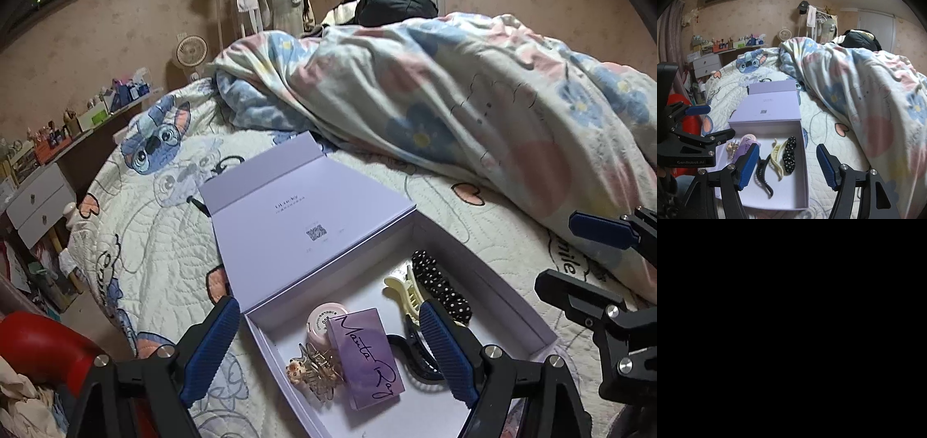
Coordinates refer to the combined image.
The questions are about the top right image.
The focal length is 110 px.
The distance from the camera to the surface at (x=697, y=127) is 22.4in.
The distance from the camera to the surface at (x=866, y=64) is 11.2in.
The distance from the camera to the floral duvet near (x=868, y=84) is 10.6in.
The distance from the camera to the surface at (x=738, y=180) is 2.4in.
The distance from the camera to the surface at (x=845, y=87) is 13.3in.
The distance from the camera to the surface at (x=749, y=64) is 27.1in.
